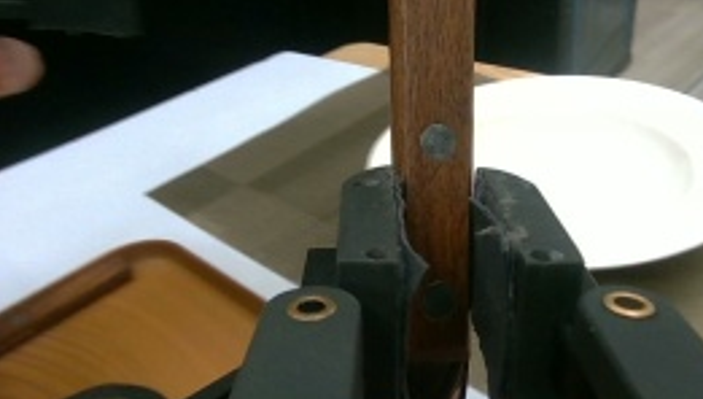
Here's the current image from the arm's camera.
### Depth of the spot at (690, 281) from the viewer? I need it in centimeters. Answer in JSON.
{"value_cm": 27.4}

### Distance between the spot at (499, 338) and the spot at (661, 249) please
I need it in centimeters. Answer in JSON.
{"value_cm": 20.3}

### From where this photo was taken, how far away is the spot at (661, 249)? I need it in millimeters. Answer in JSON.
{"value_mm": 247}

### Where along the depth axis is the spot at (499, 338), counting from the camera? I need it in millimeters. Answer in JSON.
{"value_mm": 80}

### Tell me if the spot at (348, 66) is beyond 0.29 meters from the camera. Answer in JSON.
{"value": true}

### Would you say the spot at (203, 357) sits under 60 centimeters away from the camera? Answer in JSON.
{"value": true}

